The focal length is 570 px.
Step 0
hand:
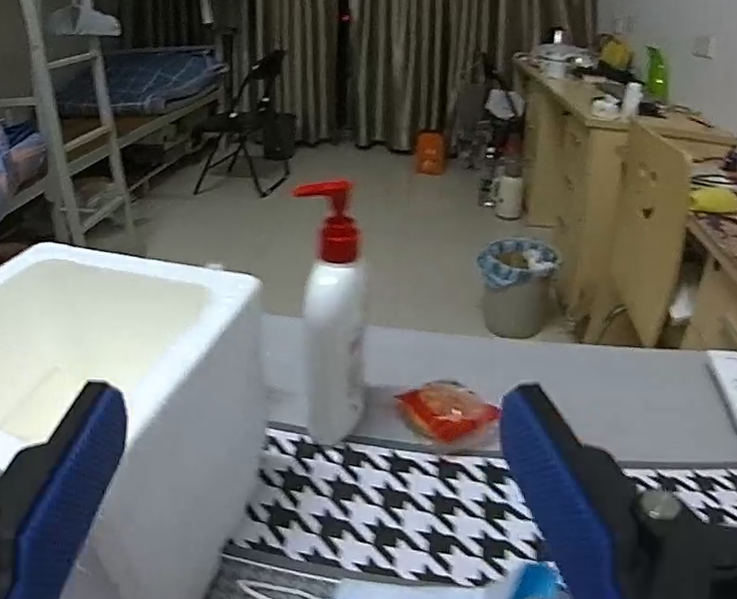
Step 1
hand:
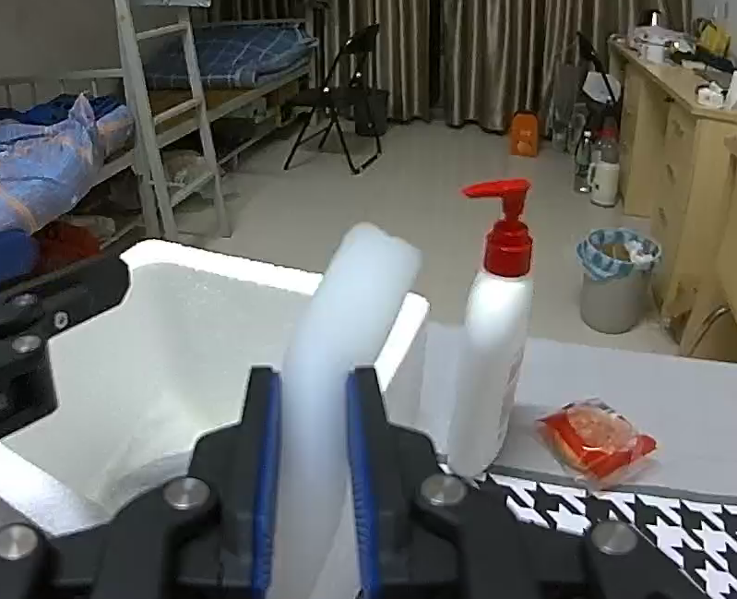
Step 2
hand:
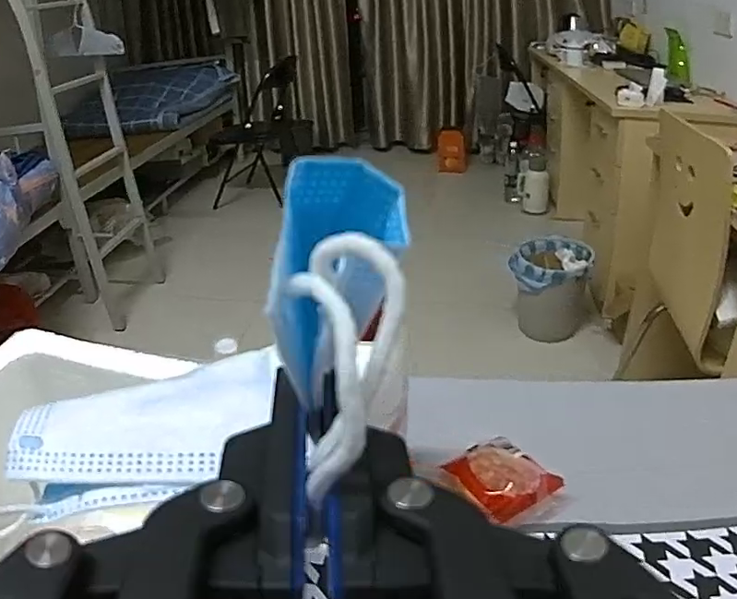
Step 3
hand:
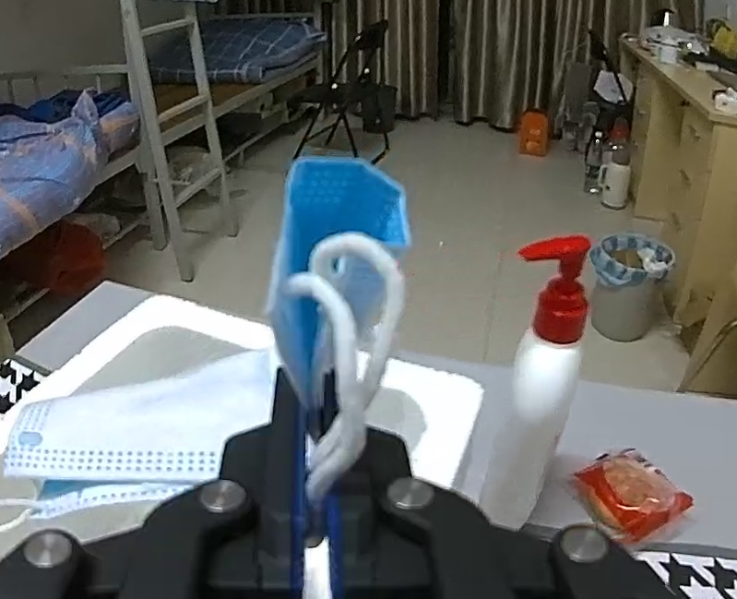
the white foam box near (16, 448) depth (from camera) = 14.1 centimetres
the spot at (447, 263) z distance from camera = 214.3 centimetres
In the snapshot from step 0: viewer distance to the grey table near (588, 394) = 49.0 centimetres
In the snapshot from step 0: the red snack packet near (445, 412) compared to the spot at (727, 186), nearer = the red snack packet near (445, 412)
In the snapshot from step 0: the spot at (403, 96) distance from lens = 360.8 centimetres
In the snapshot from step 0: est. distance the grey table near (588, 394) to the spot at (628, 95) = 155.1 centimetres
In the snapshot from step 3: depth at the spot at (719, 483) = 36.1 centimetres
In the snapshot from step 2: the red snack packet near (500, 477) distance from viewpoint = 37.7 centimetres
